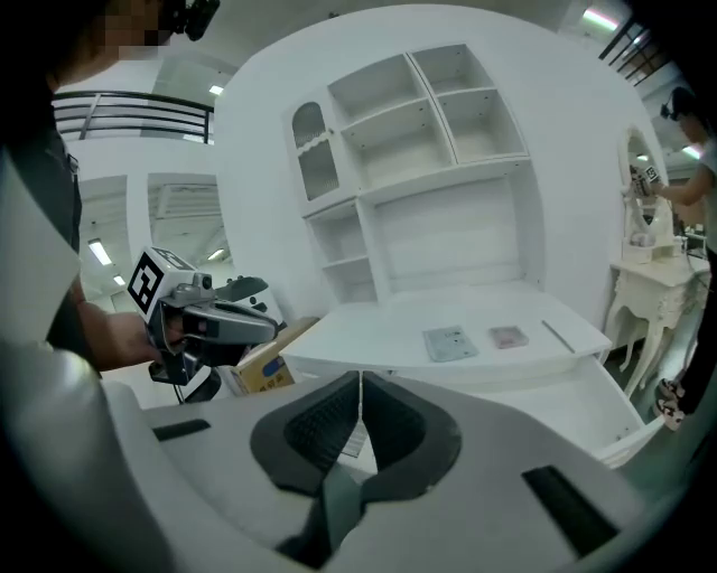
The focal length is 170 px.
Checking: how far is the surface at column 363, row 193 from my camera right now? I'd say 650 millimetres.
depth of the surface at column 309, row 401 65 millimetres.
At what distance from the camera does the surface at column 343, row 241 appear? Maybe 1002 millimetres.
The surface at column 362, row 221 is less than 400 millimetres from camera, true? no
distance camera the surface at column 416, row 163 Roughly 723 millimetres from the viewpoint.
